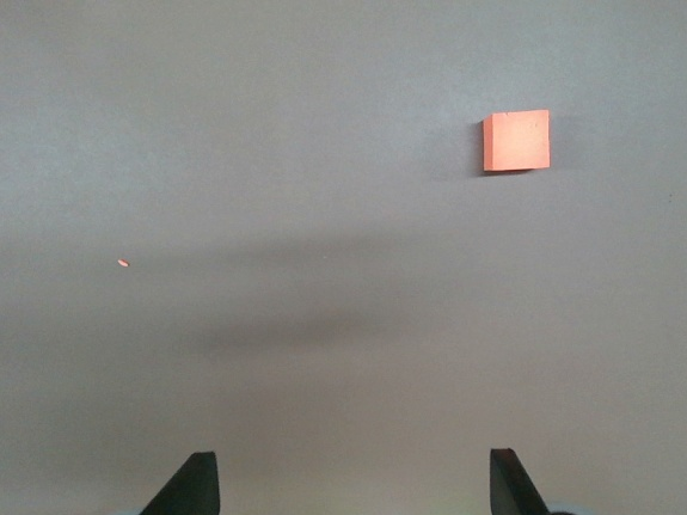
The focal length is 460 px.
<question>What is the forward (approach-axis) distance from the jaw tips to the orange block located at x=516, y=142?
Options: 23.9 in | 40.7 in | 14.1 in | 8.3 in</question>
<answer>14.1 in</answer>
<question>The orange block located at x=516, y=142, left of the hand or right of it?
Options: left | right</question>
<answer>right</answer>
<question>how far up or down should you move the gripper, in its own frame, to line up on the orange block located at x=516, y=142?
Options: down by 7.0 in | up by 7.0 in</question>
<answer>up by 7.0 in</answer>
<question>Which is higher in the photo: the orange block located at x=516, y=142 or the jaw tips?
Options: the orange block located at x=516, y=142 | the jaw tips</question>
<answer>the orange block located at x=516, y=142</answer>
